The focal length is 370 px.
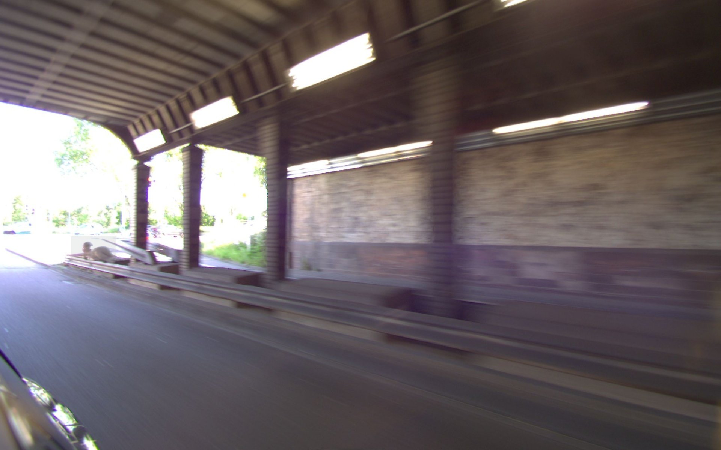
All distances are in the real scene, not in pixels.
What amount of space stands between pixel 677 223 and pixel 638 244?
2.62ft

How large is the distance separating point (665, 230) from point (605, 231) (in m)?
1.07

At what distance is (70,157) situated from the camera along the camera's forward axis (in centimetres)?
5981

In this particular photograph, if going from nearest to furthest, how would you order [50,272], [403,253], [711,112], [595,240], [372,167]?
[711,112] < [595,240] < [403,253] < [372,167] < [50,272]

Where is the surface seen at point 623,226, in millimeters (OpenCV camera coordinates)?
(6077, 59, 8480)

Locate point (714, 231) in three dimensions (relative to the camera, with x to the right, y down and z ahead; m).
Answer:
(7.18, 0.15, 7.49)

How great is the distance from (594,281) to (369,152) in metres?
7.95

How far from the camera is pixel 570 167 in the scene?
30.2ft

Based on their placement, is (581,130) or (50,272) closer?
(581,130)

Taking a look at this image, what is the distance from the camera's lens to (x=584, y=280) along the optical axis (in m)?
8.80

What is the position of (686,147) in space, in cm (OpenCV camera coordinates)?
(691, -155, 781)

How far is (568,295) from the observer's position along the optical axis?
354 inches

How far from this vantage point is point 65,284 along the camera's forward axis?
12.3 metres

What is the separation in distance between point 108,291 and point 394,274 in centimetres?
833

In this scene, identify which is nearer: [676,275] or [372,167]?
[676,275]

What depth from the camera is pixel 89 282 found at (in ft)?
38.8

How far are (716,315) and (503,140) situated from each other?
5.65 metres

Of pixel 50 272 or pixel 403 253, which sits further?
pixel 50 272

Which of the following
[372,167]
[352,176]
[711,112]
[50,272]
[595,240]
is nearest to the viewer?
[711,112]

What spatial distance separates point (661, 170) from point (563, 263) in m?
2.77

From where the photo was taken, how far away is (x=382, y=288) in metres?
12.1

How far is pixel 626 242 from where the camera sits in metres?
8.40

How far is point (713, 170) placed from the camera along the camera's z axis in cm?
752
